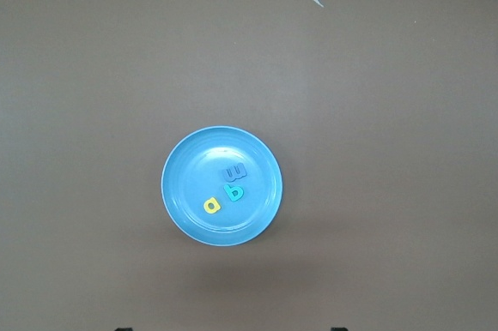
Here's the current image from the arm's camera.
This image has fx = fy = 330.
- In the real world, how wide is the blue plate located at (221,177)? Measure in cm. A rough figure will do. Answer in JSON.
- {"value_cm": 20}
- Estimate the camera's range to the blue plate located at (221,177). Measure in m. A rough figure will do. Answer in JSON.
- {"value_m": 0.56}
